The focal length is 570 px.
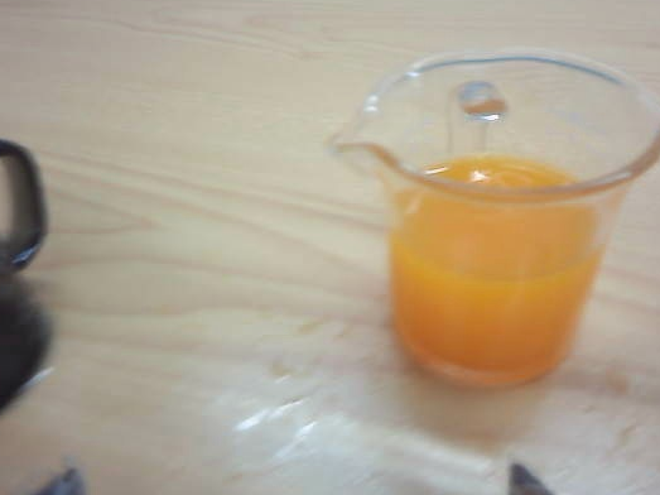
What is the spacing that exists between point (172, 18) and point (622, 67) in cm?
24.9

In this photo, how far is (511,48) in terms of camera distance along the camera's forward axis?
27.7 centimetres

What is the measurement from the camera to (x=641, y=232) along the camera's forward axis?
0.172m

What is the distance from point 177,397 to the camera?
0.473 ft

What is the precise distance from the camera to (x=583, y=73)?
25.2 centimetres

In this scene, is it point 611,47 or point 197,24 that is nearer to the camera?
point 611,47

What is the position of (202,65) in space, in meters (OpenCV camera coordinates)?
(-0.064, -0.092, 0.293)

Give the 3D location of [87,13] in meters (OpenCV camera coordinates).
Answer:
(-0.150, -0.146, 0.366)

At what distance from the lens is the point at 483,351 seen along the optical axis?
132mm

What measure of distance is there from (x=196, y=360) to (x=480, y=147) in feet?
0.428

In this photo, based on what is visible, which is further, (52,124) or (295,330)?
(52,124)

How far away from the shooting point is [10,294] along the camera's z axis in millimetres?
149

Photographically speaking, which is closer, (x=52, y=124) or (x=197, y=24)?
(x=52, y=124)

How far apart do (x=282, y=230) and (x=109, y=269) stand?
5.5cm

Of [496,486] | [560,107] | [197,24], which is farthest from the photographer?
[197,24]

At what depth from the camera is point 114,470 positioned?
0.131 metres

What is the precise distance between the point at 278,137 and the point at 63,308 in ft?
0.346

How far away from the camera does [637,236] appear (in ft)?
0.563

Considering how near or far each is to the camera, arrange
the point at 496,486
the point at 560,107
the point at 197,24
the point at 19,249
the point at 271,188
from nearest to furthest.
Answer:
the point at 496,486 < the point at 19,249 < the point at 271,188 < the point at 560,107 < the point at 197,24

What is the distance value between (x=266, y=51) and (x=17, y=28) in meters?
0.169

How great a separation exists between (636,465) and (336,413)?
0.066 m

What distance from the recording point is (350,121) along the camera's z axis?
0.784ft

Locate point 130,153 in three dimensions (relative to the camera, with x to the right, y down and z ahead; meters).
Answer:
(-0.080, -0.038, 0.235)
